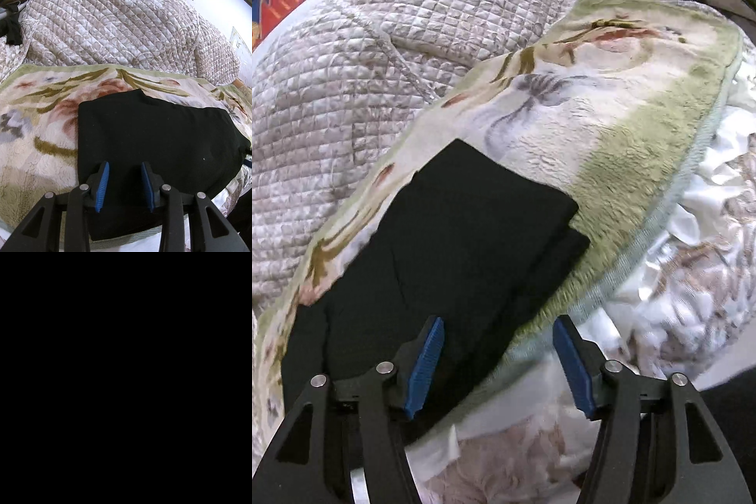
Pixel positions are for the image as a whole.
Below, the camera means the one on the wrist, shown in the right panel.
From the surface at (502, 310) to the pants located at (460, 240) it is 5.1cm.
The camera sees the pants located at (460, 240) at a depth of 14.0cm.
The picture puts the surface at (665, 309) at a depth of 10.8cm.
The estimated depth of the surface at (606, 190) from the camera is 12.7cm.
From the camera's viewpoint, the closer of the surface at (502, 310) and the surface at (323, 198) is the surface at (502, 310).
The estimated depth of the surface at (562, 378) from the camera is 11.2cm.
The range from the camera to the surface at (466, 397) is 11.4cm.
